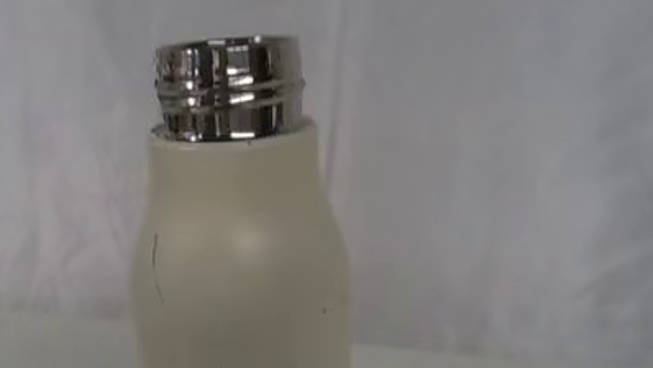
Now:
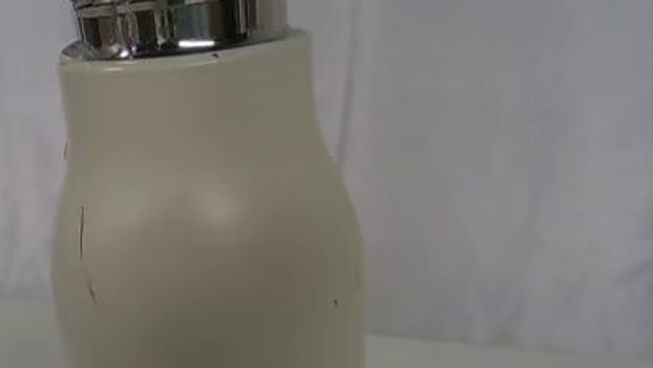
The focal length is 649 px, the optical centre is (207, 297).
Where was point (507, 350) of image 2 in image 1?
[470, 357]
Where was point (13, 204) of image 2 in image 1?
[34, 226]
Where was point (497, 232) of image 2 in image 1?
[462, 255]
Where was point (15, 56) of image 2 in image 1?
[41, 96]
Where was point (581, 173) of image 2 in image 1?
[532, 205]
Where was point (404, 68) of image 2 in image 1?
[380, 114]
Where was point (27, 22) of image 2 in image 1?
[52, 67]
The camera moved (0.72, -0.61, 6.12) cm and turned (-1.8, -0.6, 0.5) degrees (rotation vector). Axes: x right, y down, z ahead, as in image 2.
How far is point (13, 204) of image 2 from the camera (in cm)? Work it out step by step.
In image 1: (34, 226)
Lens distortion: small
Without the rotation = (34, 226) rotated by (1.8, 0.6, -0.5) degrees = (40, 207)
Disparity in x = 40 − 13 = 27 px
Pixels from centre = 40 − 207 = -167 px
Depth = (focal length × move right − pixels from centre × move ahead) ÷ disparity = (649 × 0.72 − (-167) × 6.12) ÷ 27 = (467.28 − (-1022.04)) ÷ 27 = 1489.32 ÷ 27 = 55.2 cm
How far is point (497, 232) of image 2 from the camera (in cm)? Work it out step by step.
In image 1: (462, 255)
Lens distortion: small
Without the rotation = (462, 255) rotated by (1.8, 0.6, -0.5) degrees = (470, 232)
Disparity in x = 470 − 497 = -27 px
Pixels from centre = 470 − 207 = 263 px
Depth = (focal length × move right − pixels from centre × move ahead) ÷ disparity = (649 × 0.72 − 263 × 6.12) ÷ (-27) = (467.28 − 1609.56) ÷ (-27) = -1142.28 ÷ (-27) = 42.3 cm
